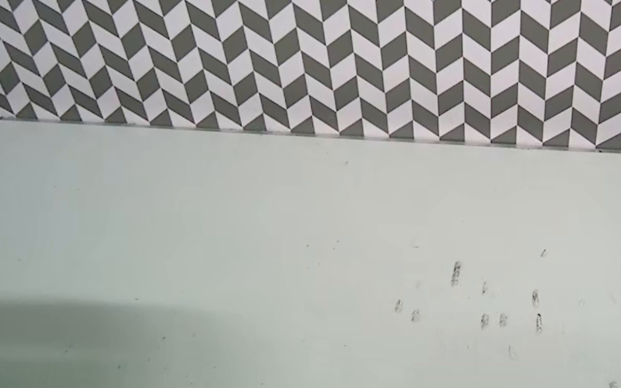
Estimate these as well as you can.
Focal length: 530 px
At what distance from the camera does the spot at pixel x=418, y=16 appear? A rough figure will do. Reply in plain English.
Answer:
The estimated depth of the spot at pixel x=418, y=16 from the camera is 0.44 m.
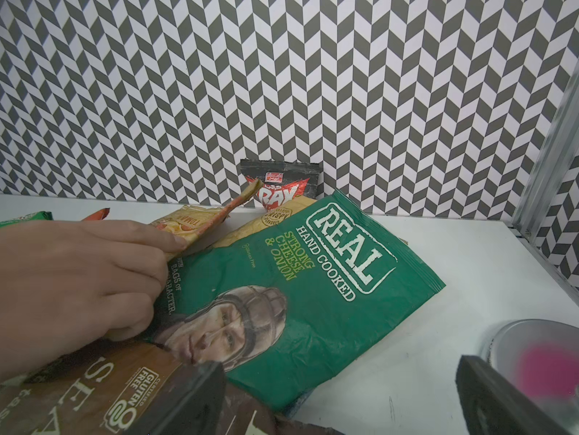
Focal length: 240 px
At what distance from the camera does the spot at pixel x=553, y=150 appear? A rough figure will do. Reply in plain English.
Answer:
The estimated depth of the spot at pixel x=553, y=150 from the camera is 0.34 m.
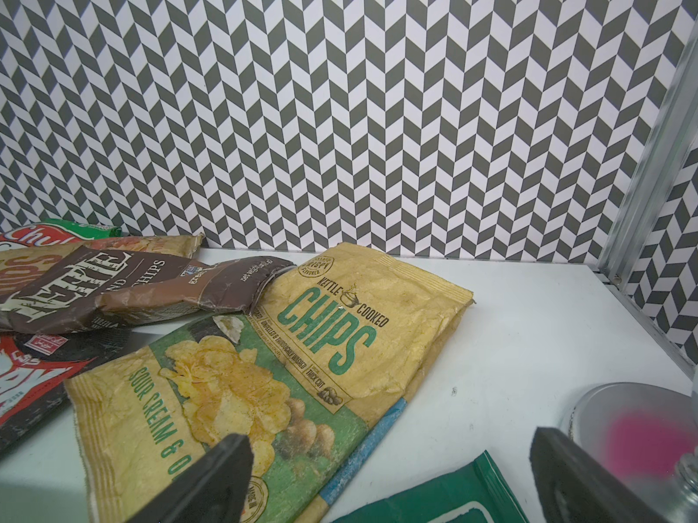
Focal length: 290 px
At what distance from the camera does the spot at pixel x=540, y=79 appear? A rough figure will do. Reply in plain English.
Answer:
The estimated depth of the spot at pixel x=540, y=79 from the camera is 0.36 m.
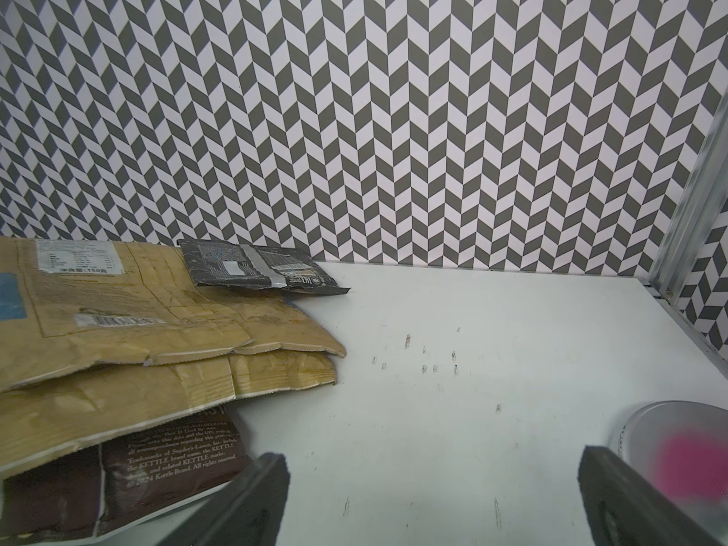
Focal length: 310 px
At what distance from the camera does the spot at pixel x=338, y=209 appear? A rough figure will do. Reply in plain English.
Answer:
The estimated depth of the spot at pixel x=338, y=209 from the camera is 0.49 m.
